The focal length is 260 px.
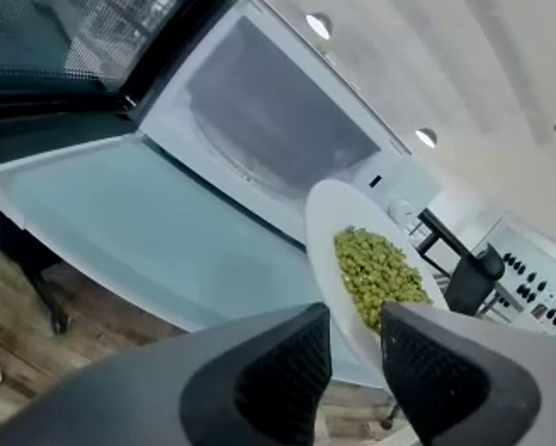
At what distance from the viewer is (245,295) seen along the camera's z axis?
0.298 m

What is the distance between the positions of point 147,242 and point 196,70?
229 mm

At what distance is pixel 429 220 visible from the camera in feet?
4.431

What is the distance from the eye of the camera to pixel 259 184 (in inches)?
16.73

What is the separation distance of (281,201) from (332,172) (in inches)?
4.45

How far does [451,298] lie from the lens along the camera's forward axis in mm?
1324

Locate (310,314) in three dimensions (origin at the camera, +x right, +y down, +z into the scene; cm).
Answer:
(1.2, 3.8, 10.7)

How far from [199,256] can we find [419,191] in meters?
0.331

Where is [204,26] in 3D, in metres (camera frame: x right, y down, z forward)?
(-0.100, -0.224, 0.258)

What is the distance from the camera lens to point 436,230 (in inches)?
54.27

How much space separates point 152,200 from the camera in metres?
0.306

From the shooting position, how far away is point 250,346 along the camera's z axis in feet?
0.282

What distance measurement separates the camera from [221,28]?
0.921ft

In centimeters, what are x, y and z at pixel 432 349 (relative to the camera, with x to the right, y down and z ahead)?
(5.1, 4.7, 7.7)

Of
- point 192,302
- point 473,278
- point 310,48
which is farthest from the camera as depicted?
point 473,278

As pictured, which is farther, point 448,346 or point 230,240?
point 230,240

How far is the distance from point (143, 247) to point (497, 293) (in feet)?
9.651

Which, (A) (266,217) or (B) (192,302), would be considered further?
(A) (266,217)

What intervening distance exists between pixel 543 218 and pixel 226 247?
4.987 meters

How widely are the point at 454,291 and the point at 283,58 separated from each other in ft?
5.287

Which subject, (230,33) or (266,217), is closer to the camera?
(230,33)

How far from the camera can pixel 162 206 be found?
310 mm

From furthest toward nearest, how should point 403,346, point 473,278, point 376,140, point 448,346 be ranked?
point 473,278, point 376,140, point 403,346, point 448,346
